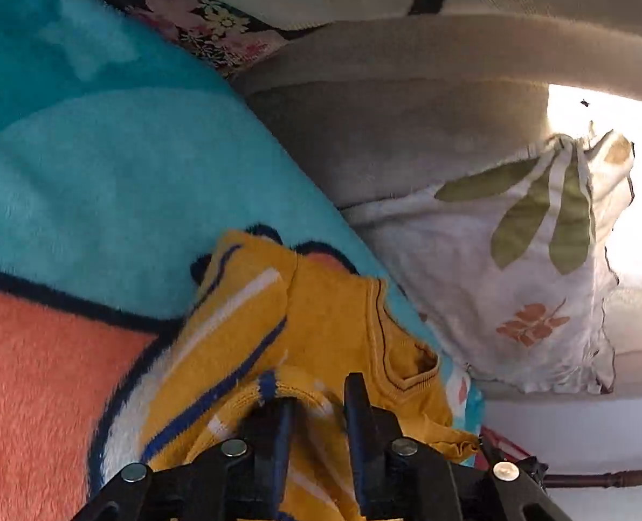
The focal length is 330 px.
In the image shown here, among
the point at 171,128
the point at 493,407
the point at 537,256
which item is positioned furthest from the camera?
the point at 493,407

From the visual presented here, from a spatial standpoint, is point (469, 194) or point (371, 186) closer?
point (469, 194)

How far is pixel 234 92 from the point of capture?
18.1 cm

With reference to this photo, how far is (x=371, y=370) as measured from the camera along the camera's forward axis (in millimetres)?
243

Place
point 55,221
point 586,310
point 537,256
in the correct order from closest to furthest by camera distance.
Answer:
point 55,221
point 537,256
point 586,310

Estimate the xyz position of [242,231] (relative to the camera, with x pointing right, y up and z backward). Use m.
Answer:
(-0.039, 0.014, -0.160)

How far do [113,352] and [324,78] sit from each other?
0.208 meters

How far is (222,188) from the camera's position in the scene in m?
0.169

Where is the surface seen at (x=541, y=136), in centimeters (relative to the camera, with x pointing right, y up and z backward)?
(13.1, 7.8, -15.7)

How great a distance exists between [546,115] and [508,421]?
980 mm

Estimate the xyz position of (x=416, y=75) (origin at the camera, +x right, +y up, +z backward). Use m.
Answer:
(0.059, 0.118, -0.180)

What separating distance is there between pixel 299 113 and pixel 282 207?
0.095 metres

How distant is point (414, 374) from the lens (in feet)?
0.976

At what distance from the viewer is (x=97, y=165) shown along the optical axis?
0.115m

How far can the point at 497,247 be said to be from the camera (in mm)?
215

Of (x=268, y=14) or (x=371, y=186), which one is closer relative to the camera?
(x=268, y=14)

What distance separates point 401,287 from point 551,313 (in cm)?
14.9

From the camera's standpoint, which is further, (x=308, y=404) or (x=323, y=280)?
(x=323, y=280)

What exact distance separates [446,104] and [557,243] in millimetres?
118

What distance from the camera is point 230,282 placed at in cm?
12.5

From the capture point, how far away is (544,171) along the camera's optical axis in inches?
6.15

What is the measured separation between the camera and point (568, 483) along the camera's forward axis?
2.043 ft
